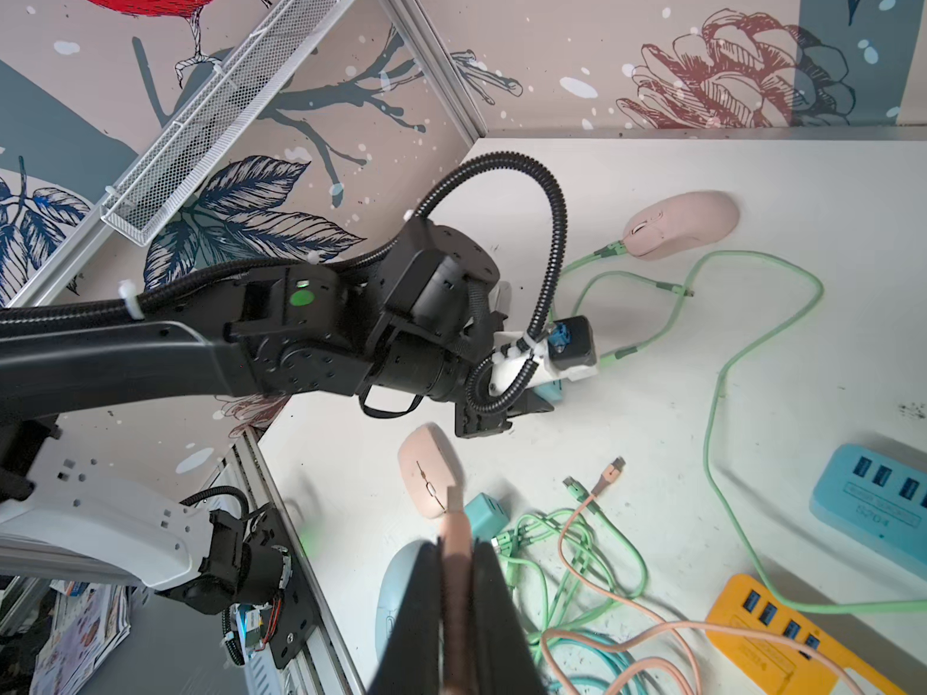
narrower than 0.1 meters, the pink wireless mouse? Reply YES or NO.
YES

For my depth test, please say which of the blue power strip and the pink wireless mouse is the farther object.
the pink wireless mouse

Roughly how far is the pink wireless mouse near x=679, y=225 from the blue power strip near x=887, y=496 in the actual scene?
around 0.269 meters

